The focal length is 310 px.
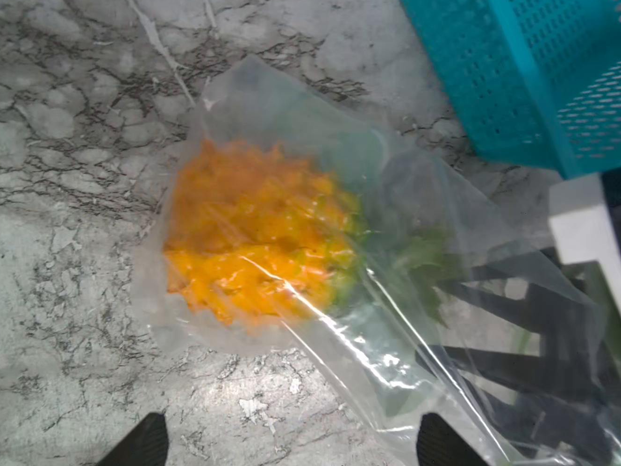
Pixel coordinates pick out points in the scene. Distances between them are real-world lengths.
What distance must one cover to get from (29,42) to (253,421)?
0.33m

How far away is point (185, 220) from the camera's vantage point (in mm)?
174

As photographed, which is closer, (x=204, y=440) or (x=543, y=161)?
(x=543, y=161)

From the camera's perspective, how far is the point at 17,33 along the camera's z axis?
0.700ft

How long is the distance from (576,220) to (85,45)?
1.037 feet

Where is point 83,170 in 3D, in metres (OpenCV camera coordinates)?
(-0.174, -0.045, 0.229)

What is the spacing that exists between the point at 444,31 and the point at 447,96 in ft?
0.20

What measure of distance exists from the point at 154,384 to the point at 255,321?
134mm

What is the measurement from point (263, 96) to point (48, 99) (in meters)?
0.16

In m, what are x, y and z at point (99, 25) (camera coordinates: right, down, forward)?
(-0.158, -0.144, 0.229)

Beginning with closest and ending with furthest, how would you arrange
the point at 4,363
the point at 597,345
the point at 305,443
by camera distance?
the point at 597,345 → the point at 4,363 → the point at 305,443

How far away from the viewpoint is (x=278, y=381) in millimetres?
278

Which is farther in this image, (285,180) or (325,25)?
(325,25)

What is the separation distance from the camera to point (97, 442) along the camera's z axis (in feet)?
0.78

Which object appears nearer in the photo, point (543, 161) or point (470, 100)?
point (543, 161)

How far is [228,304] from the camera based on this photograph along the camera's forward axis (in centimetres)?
17.6

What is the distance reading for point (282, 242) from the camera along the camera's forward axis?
0.17 meters

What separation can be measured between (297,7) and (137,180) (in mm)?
189

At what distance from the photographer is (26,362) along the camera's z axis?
22.1 cm

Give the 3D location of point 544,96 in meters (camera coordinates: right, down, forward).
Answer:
(0.146, -0.080, 0.214)

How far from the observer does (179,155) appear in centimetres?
24.8

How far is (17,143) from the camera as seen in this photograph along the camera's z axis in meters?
0.21

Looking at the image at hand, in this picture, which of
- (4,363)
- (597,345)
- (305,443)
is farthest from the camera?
(305,443)
